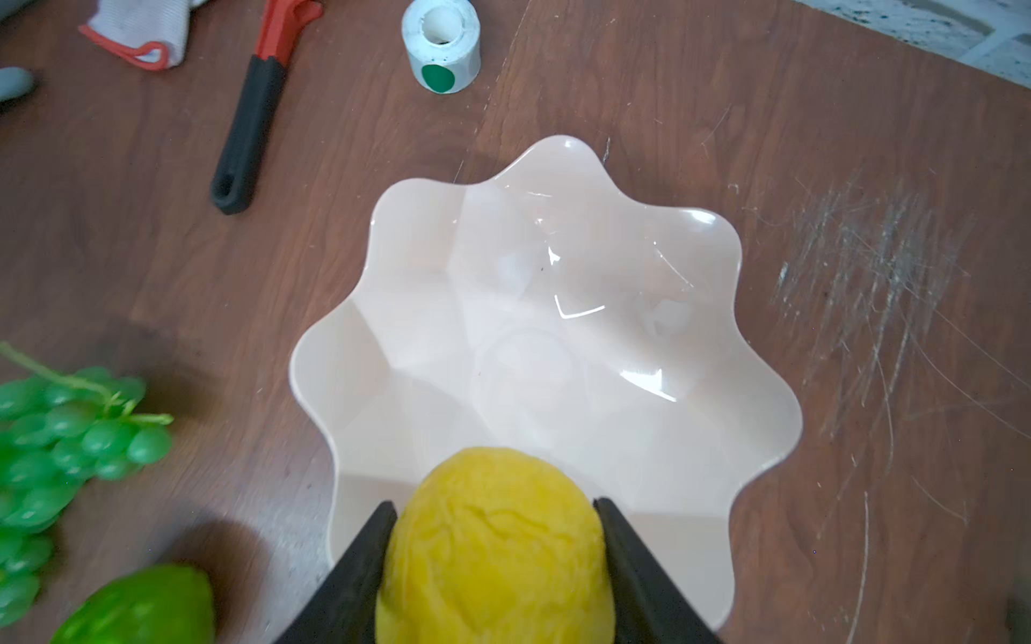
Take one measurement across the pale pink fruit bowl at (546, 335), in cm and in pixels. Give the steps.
True span ≈ 25.0 cm
Edge pixels: (312, 325), (801, 410)
Span in pixels = √((801 − 312)² + (410 − 325)²) = 496 px
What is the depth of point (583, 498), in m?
0.087
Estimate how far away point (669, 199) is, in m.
0.263
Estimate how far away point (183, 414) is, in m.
0.247
